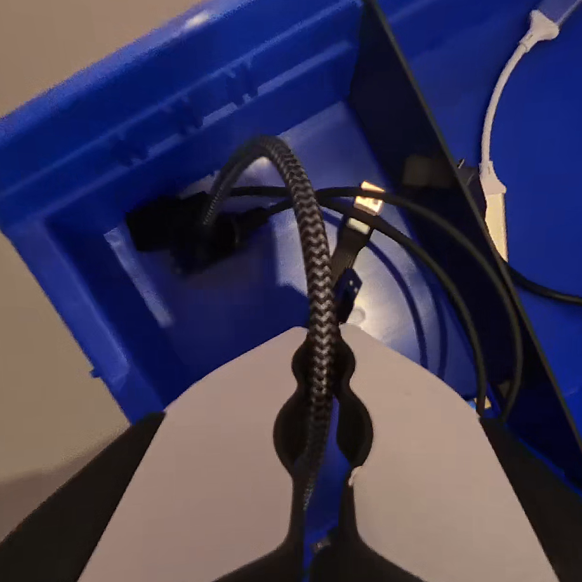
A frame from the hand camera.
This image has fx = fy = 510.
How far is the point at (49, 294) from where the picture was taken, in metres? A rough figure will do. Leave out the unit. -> 0.20
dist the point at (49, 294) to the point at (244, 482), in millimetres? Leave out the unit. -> 154
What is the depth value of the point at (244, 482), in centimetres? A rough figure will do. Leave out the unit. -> 8
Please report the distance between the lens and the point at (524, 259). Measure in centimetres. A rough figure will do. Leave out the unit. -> 26
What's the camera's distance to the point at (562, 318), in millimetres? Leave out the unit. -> 256
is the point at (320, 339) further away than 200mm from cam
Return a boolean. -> false
